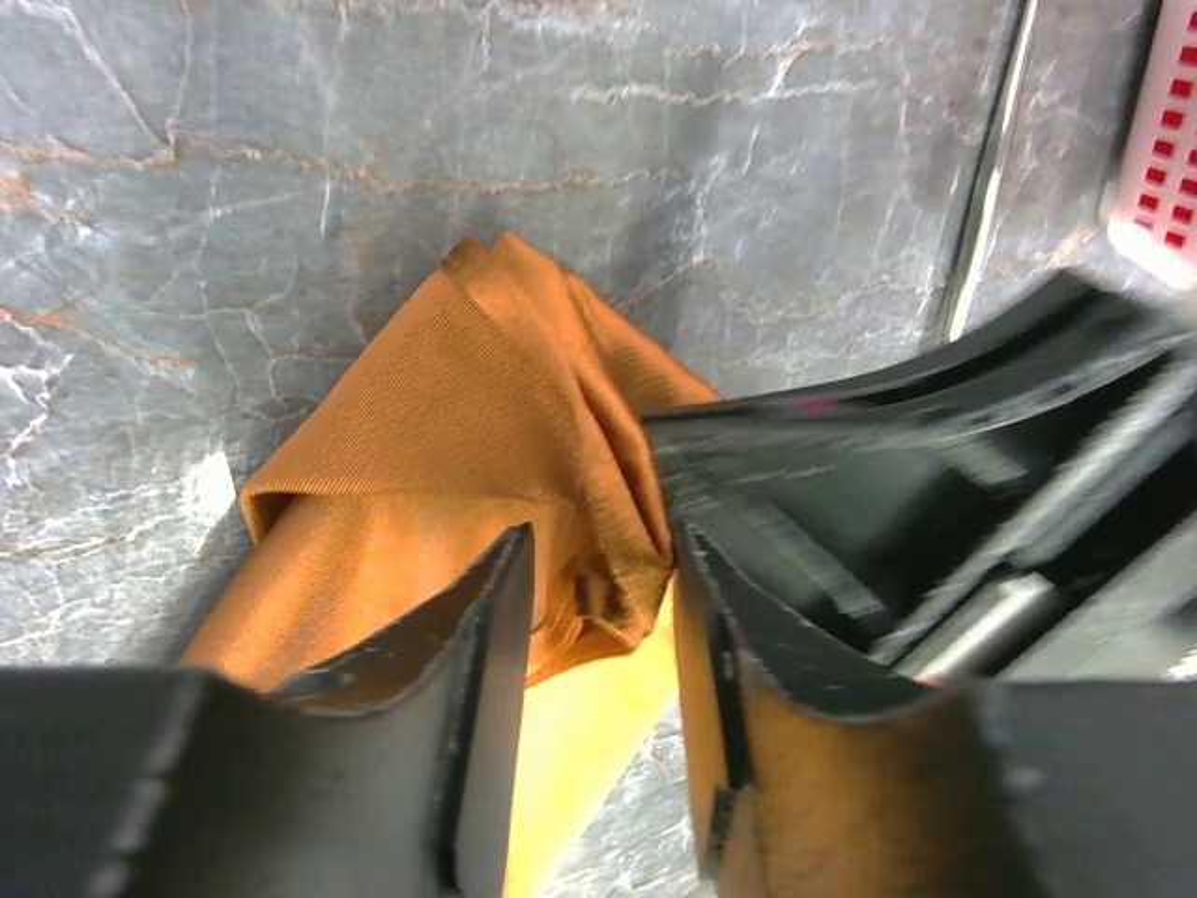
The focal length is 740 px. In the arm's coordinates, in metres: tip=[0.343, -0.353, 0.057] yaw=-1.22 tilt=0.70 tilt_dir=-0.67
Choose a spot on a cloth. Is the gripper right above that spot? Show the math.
Cloth: pixel (483, 416)
Where the gripper would land: (581, 526)
Offset right in the image ~ -0.013 m
Offset up in the image ~ 0.024 m
Image right, in the arm's axes = (cos(yaw), sin(yaw)) = (cos(-1.22), sin(-1.22)) = (0.344, -0.939)
Image up, in the arm's axes = (-sin(yaw), cos(yaw)) = (0.939, 0.344)
Move = offset right * image right + offset up * image up = -0.013 * (0.344, -0.939) + 0.024 * (0.939, 0.344) = (0.018, 0.020) m
New position = tip + move = (0.343, -0.353) + (0.018, 0.020) = (0.361, -0.333) m
Length of the move = sqrt(0.018**2 + 0.020**2) = 0.027 m
Lined up (within 0.02 m)? 0.027 >= 0.02, so no
